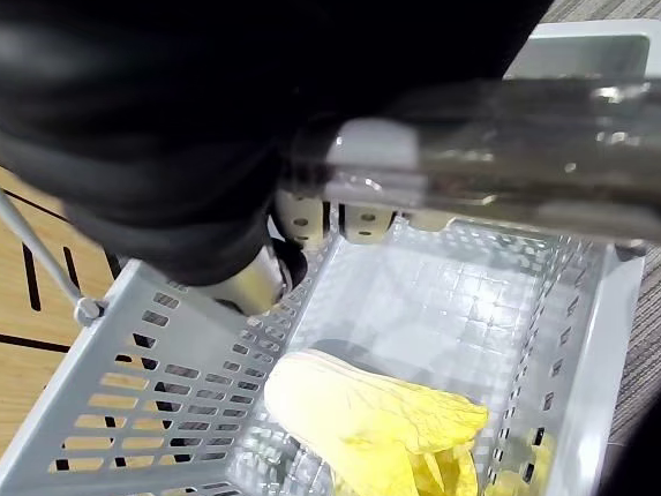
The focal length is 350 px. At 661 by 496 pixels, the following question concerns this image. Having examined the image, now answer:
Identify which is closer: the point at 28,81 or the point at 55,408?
the point at 28,81

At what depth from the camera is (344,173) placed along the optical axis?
68mm

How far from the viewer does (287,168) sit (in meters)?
0.072

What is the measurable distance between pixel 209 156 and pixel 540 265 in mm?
343

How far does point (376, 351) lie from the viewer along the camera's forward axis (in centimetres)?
34.8

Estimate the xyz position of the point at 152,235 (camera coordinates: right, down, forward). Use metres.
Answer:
(-0.034, -0.002, 0.066)

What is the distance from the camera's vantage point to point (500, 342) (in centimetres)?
31.8

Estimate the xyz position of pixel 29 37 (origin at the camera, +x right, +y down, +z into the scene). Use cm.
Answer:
(-3.6, -2.5, 3.9)

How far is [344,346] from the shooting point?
36.0 centimetres

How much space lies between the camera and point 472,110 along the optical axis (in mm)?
59

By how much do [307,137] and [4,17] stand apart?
46 mm

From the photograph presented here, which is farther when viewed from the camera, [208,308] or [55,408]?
[208,308]

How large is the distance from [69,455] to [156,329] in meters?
0.092

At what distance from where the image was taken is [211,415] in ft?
1.007

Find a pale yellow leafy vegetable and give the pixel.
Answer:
(375, 428)

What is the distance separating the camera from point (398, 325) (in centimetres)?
35.3

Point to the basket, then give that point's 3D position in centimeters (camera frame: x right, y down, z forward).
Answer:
[156, 395], at (-13.2, 11.2, 25.3)

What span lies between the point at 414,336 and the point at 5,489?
0.319 metres

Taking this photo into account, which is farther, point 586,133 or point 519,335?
point 519,335
